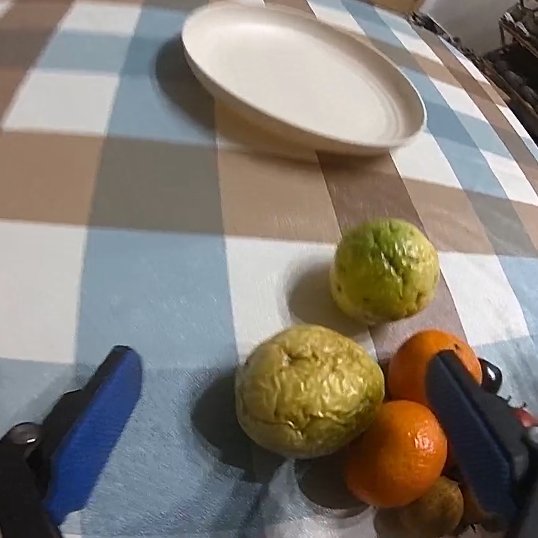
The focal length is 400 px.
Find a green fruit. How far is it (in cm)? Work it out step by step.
Pixel: (385, 264)
Edges: (376, 220), (392, 320)
Span in pixels = √((392 - 376)² + (320 - 220)²) = 101 px
True span ≈ 4.3 cm
Distance from the camera = focal length × true span / span in pixels = 400 × 4.3 / 101 = 17.0 cm
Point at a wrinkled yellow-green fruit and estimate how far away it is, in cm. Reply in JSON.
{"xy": [310, 390], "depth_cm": 11.6}
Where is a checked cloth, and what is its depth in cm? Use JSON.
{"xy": [38, 196], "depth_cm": 16.6}
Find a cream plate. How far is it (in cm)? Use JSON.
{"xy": [292, 72], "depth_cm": 30.4}
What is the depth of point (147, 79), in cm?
24.4
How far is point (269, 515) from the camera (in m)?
0.123
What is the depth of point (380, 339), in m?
0.187
